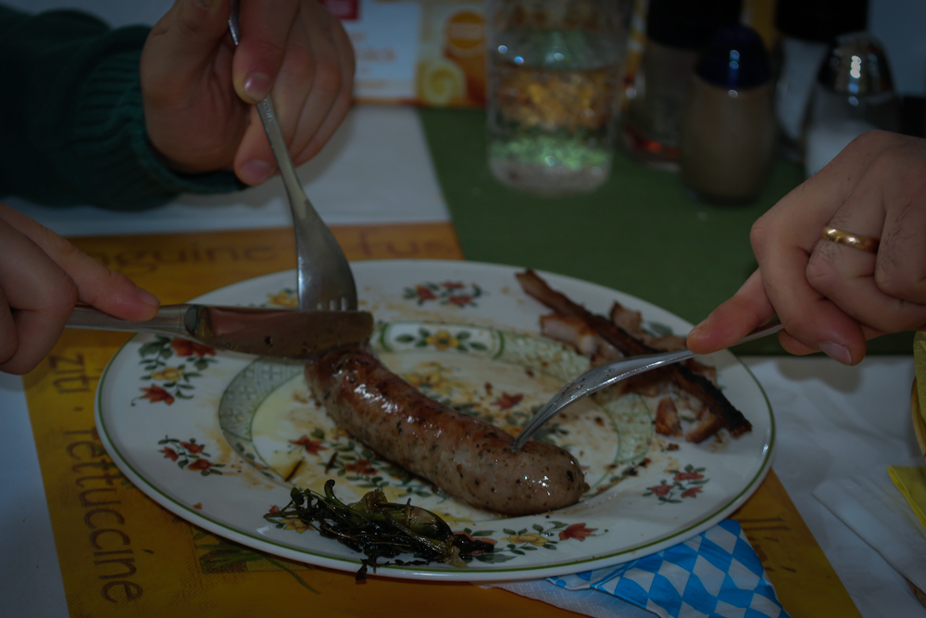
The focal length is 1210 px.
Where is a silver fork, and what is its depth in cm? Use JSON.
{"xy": [613, 378], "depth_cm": 44.6}
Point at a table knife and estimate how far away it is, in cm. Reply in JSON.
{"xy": [241, 327], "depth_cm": 47.3}
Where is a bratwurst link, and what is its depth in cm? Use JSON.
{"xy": [442, 437], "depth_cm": 45.6}
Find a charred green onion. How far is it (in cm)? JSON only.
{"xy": [381, 528], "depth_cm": 41.3}
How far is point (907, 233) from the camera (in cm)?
37.4
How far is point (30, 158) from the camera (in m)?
0.632
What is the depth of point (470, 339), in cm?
55.0
